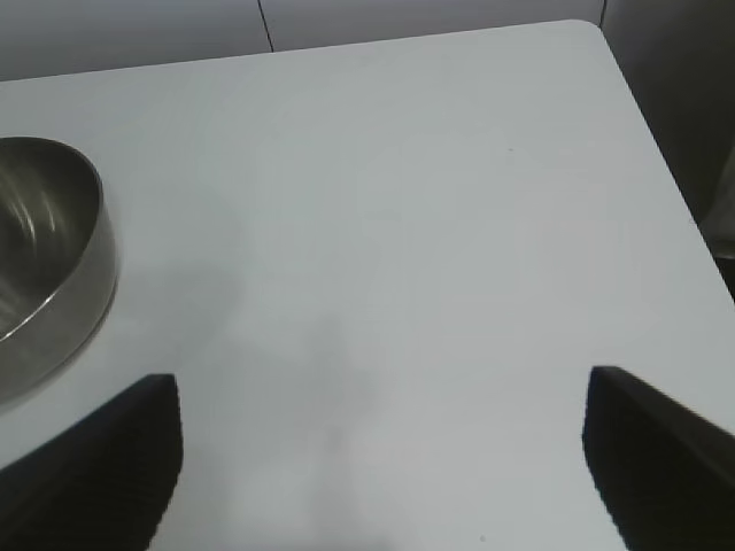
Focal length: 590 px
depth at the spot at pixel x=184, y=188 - 48.1 centimetres
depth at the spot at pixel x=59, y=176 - 43.8 centimetres
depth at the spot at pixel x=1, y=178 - 44.4 centimetres
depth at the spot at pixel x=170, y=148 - 51.8 centimetres
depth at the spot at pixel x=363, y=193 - 46.2 centimetres
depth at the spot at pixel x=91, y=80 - 60.5 centimetres
